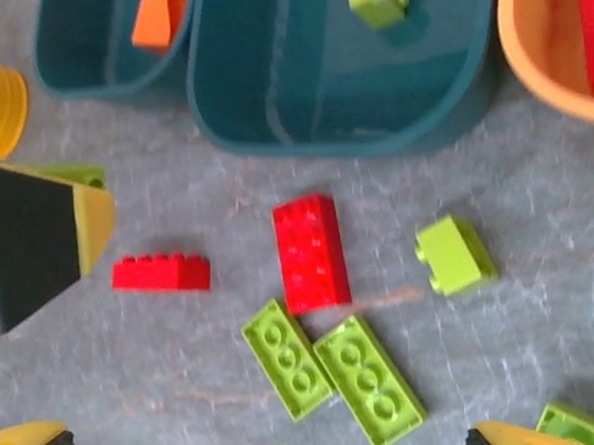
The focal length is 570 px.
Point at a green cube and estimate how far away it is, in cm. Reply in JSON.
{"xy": [274, 334], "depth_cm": 33.6}
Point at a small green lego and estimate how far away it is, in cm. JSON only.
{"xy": [382, 402], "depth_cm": 29.3}
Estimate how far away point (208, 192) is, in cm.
38.9
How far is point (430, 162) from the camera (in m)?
0.298
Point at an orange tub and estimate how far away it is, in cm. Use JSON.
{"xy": [539, 10], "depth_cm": 24.1}
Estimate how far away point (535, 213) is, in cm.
26.5
